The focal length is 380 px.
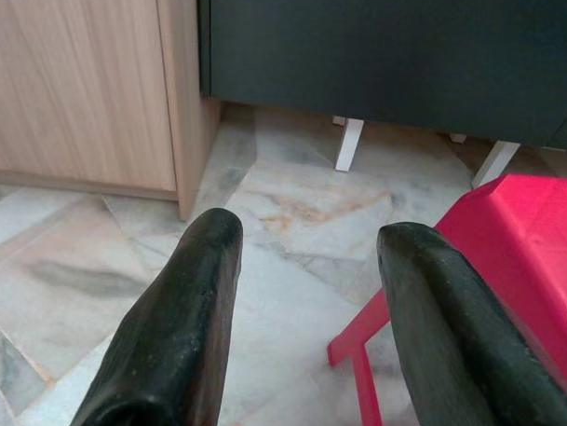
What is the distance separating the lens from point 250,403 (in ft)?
1.960

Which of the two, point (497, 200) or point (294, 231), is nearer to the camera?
point (497, 200)

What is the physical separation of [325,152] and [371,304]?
614 mm

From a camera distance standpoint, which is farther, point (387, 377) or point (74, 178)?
point (74, 178)

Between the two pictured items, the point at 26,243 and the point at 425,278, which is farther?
the point at 26,243

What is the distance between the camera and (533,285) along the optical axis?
272mm

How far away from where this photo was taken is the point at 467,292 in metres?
0.065

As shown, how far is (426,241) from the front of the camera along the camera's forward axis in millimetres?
82

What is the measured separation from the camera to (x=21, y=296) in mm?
667

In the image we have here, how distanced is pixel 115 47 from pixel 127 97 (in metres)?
0.084

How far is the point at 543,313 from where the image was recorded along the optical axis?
0.262m

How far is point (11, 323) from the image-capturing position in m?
0.633

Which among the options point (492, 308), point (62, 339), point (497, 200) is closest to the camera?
point (492, 308)

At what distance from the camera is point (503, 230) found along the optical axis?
30.8cm

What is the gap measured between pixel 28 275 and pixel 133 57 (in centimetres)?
44.7

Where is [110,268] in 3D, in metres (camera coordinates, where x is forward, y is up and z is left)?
(0.730, -0.108, 0.335)

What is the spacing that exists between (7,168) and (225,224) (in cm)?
85.7

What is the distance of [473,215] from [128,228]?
2.225 ft

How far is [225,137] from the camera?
107.1 cm

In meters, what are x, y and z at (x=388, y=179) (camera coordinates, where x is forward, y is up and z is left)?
(1.035, 0.092, -0.288)

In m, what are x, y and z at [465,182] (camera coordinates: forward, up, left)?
(1.078, 0.088, -0.522)

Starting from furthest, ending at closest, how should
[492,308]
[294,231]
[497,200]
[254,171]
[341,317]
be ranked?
[254,171], [294,231], [341,317], [497,200], [492,308]

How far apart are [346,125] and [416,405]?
35.24 inches
